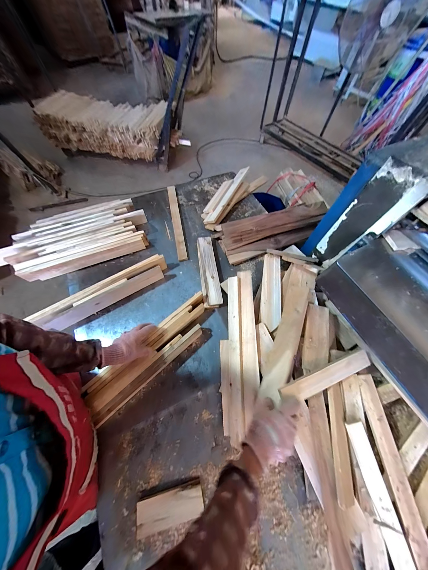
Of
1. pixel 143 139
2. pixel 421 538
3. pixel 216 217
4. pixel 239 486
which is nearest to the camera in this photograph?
pixel 239 486

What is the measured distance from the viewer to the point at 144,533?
43.7cm

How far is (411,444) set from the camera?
0.477 m

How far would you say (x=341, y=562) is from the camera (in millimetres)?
385

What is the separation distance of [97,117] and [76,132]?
309 millimetres

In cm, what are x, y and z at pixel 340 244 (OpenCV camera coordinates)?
(46.3, -15.0, 65.7)

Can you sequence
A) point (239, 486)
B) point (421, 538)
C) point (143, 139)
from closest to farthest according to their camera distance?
point (239, 486) < point (421, 538) < point (143, 139)

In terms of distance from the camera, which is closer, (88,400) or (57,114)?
(88,400)

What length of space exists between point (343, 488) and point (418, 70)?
9.642 feet

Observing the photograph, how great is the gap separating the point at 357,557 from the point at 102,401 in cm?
74.9

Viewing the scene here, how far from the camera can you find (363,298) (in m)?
0.488

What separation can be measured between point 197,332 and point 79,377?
378 mm

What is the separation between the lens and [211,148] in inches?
91.32

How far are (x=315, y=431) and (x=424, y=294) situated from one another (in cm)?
46.1

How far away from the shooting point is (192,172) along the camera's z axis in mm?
2113

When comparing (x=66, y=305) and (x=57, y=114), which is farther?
(x=57, y=114)

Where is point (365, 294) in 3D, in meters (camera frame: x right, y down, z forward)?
(0.401, 0.025, 0.478)

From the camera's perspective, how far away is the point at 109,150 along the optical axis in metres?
2.027

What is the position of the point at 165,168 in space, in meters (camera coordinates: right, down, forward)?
(-0.582, -1.397, 2.150)

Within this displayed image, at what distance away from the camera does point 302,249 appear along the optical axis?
2.791 feet

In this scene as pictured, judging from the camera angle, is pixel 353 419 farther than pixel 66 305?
No

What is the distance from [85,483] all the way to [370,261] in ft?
2.972

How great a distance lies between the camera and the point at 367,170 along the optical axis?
509 millimetres
